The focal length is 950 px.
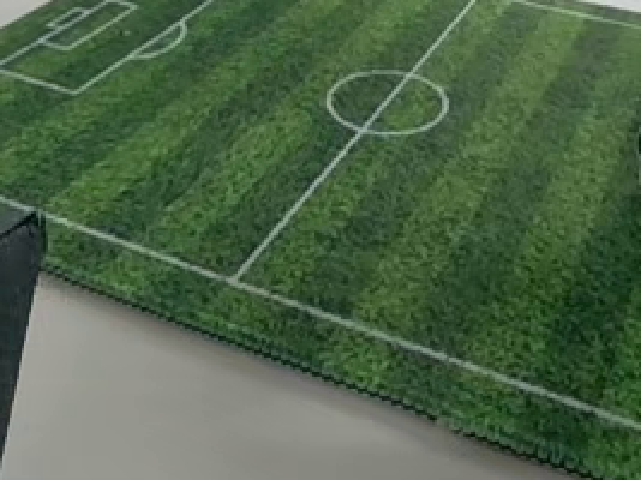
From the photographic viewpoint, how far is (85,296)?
194 millimetres

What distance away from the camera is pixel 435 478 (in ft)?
0.524

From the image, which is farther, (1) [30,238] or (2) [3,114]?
(2) [3,114]

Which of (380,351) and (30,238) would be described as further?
(380,351)

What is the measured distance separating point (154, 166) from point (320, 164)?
40 mm

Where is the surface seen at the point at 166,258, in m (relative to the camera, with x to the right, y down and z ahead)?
(-0.032, 0.004, 0.200)

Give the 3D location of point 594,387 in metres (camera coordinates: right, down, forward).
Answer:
(0.050, 0.027, 0.174)

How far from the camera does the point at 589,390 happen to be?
0.173 metres

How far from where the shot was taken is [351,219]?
8.38 inches

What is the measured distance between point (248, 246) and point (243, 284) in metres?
0.012

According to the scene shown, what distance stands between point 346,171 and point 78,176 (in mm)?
64

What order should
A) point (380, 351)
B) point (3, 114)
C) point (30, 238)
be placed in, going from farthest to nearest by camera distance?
point (3, 114) → point (380, 351) → point (30, 238)

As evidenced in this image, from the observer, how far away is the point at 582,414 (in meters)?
0.169

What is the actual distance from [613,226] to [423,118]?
0.198ft

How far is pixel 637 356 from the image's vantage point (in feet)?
0.593

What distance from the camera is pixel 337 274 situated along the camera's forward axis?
0.648ft

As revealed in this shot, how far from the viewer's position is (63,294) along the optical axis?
0.637 ft

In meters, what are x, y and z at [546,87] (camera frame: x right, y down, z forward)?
(0.064, -0.044, 0.268)

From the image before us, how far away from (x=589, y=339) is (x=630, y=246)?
35mm

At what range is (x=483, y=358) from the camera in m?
0.179

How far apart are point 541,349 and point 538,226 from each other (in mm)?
40

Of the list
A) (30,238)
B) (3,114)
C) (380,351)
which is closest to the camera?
(30,238)
